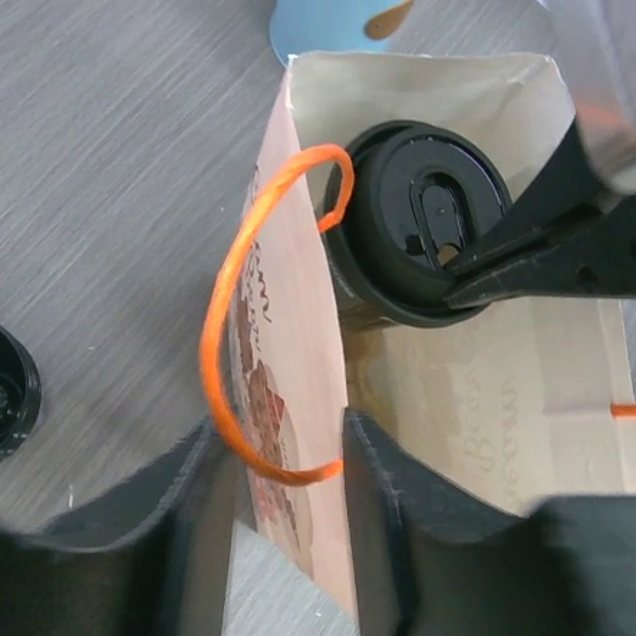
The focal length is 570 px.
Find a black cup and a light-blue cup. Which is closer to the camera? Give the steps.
Black cup: pixel (429, 194), depth ≈ 22.7 cm
Light-blue cup: pixel (305, 25), depth ≈ 46.0 cm
Compare the depths: 22.7 < 46.0
Closer: black cup
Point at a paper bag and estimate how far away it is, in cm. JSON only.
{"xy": [498, 398], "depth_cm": 29.9}
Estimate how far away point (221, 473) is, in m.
0.113
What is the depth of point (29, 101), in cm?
44.7
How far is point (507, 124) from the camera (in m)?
0.250
